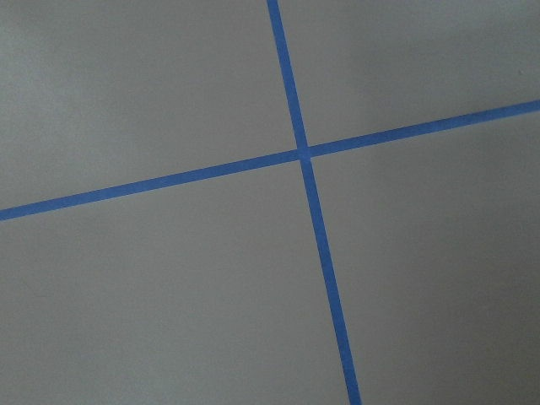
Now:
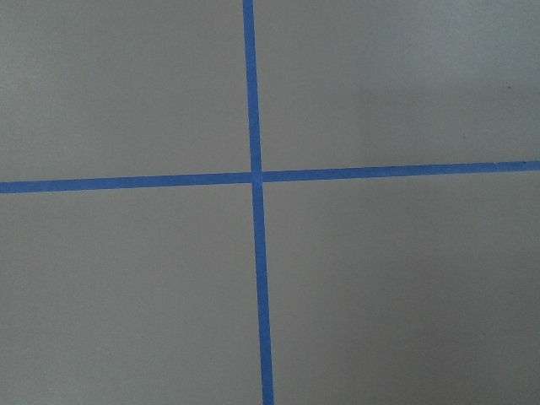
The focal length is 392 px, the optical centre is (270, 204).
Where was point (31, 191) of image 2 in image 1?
[89, 202]
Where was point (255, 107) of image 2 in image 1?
[291, 82]
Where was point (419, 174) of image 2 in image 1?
[477, 122]
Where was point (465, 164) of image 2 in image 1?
[526, 103]
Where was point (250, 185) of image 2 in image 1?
[298, 162]
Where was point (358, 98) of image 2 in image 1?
[397, 53]
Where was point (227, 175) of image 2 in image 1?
[273, 156]
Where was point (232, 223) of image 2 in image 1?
[286, 203]
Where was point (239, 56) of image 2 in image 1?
[266, 33]
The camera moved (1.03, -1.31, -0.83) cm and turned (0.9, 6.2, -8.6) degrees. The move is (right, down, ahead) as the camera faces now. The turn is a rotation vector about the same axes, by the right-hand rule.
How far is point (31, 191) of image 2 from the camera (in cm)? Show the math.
Match in image 1: (89, 202)
Lens distortion: small
Corrected for the turn = (89, 202) rotated by (-0.9, -6.2, 8.6) degrees = (37, 176)
Parallax in y = 176 - 191 = -15 px
Pixels from centre = 176 - 204 = -28 px
Depth = (focal length * move down - pixels from centre * move ahead) / parallax = (392 * (-1.31) - (-28) * (-0.83)) / (-15) = (-513.52 - 23.24) / (-15) = -536.76 / (-15) = 35.8 cm
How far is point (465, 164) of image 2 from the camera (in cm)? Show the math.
Match in image 1: (526, 103)
Lens distortion: small
Corrected for the turn = (526, 103) rotated by (-0.9, -6.2, 8.6) degrees = (479, 149)
Parallax in y = 149 - 164 = -15 px
Pixels from centre = 149 - 204 = -55 px
Depth = (focal length * move down - pixels from centre * move ahead) / parallax = (392 * (-1.31) - (-55) * (-0.83)) / (-15) = (-513.52 - 45.65) / (-15) = -559.17 / (-15) = 37.3 cm
